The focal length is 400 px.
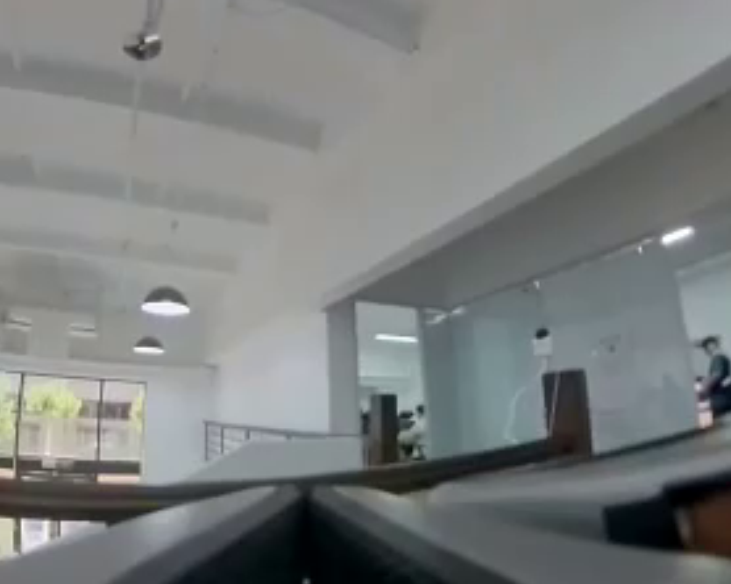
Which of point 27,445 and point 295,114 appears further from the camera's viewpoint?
point 27,445

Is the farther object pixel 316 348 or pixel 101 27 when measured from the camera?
pixel 316 348

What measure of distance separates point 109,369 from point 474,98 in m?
5.52

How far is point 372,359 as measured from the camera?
4809 mm

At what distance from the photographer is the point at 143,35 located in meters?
1.53

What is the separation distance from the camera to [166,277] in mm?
5159

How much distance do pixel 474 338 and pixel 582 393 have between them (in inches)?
115.12

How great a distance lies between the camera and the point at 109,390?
4866mm

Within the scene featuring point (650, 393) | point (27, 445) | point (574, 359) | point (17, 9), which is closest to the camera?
point (17, 9)

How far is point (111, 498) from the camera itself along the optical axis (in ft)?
2.04

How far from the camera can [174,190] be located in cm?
398.3

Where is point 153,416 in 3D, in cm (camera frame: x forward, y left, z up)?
(497.8, 296.0, -181.1)

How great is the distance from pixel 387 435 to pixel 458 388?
88.12 inches

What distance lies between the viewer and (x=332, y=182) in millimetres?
3469

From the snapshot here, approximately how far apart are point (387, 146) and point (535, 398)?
9.075 ft

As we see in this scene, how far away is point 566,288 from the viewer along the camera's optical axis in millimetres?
3673

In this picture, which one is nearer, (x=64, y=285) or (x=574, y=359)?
(x=574, y=359)

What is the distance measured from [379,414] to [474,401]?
7.023 feet

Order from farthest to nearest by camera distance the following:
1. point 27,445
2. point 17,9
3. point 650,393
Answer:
point 27,445
point 650,393
point 17,9

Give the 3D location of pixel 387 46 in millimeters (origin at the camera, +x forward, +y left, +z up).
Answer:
(2478, -197, 1665)

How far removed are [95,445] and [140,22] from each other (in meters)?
5.27

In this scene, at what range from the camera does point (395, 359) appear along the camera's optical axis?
16.229 ft

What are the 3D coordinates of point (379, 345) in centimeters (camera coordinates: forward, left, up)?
(490.5, -18.5, -66.4)
